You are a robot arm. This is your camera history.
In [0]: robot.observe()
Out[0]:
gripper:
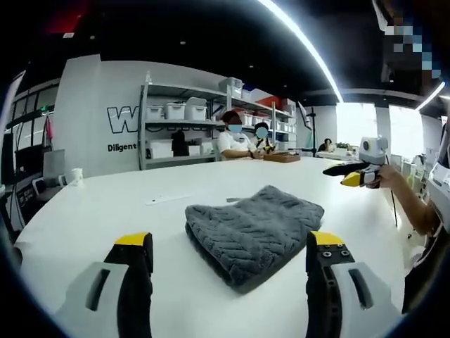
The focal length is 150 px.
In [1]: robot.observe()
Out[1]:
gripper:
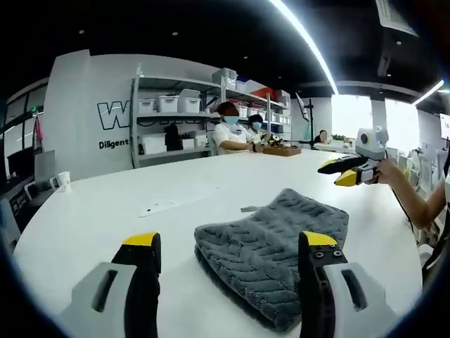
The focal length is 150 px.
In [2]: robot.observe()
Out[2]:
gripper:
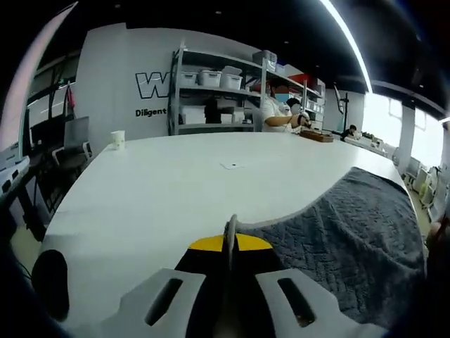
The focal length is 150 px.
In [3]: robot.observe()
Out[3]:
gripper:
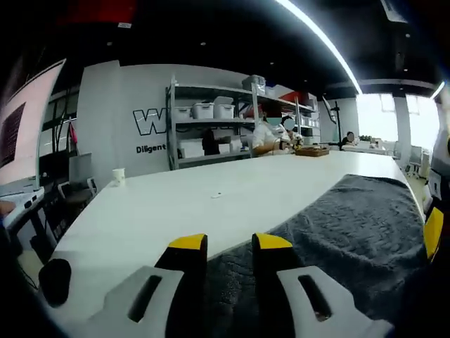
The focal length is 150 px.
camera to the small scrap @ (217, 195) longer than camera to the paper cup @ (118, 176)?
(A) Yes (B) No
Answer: B
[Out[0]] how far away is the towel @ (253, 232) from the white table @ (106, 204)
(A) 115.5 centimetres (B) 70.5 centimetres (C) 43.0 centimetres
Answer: C
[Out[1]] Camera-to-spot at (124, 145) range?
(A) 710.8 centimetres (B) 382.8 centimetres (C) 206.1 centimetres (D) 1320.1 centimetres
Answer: C
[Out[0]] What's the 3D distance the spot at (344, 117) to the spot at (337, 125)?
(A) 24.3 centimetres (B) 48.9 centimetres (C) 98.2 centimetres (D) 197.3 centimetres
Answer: B
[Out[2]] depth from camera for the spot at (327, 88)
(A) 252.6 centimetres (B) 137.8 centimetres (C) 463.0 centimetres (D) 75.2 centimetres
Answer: C
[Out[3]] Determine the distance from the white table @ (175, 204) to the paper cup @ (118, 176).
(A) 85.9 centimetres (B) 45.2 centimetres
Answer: B
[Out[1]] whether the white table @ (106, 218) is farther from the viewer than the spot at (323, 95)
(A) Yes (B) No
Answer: B
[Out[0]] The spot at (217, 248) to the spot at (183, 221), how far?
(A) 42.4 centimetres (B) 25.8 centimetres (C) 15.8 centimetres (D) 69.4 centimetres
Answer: C
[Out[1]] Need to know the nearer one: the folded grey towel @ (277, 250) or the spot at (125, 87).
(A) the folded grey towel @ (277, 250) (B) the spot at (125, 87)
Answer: A
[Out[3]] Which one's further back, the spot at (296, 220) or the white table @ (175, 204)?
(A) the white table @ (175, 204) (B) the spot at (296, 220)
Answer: A
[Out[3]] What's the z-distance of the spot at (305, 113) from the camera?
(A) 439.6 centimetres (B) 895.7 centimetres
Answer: A
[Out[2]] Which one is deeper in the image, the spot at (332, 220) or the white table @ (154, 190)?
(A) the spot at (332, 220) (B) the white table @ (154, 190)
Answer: B
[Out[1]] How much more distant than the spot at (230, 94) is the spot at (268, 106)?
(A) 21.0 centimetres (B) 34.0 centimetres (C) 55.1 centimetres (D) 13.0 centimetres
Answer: C
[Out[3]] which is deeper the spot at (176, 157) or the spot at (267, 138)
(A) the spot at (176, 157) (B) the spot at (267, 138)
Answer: A
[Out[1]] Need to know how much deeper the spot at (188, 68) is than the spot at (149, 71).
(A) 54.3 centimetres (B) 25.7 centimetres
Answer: A
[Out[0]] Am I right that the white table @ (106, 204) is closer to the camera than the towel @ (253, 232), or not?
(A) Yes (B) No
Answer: B
